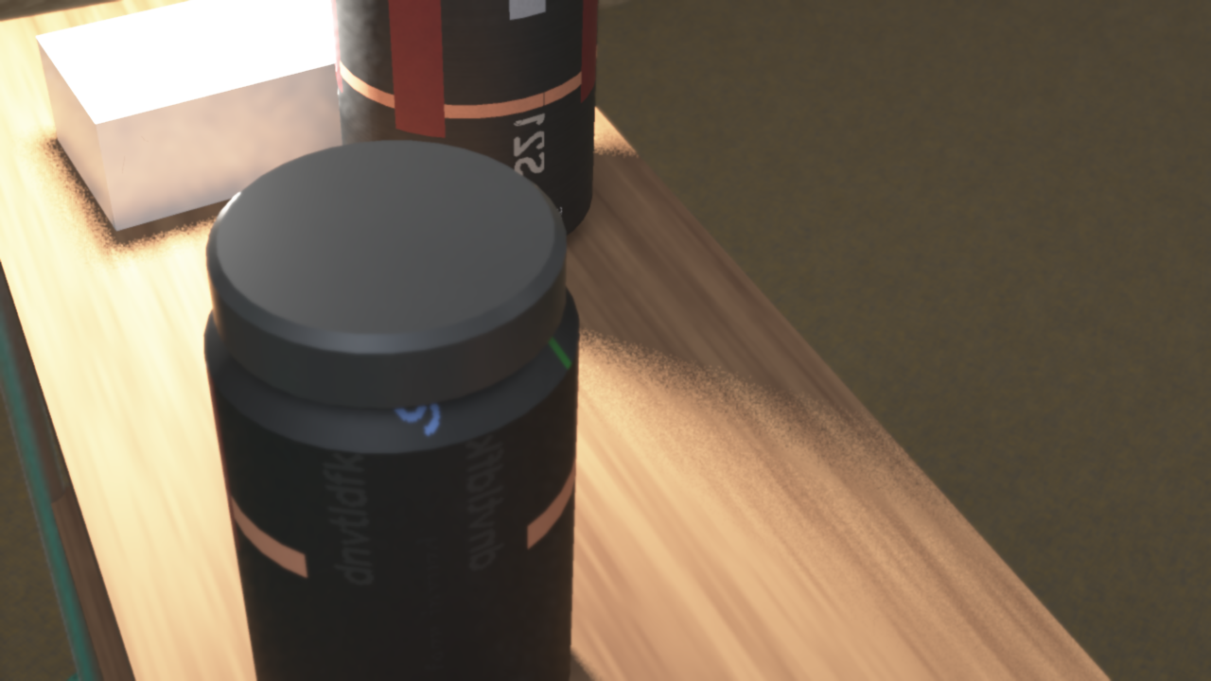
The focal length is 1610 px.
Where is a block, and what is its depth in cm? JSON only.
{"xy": [191, 100], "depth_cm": 44.5}
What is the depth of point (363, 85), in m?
0.41
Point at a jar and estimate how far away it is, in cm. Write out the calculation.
Pixel: (397, 415)
Opposite edges: (213, 410), (577, 410)
Apparent size = 577 − 213 = 364 px
Actual size ≈ 6.1 cm
Depth = focal length × actual size / apparent size = 1610 × 6.1 / 364 = 27.0 cm
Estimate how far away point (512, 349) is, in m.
0.25
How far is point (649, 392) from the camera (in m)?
0.41
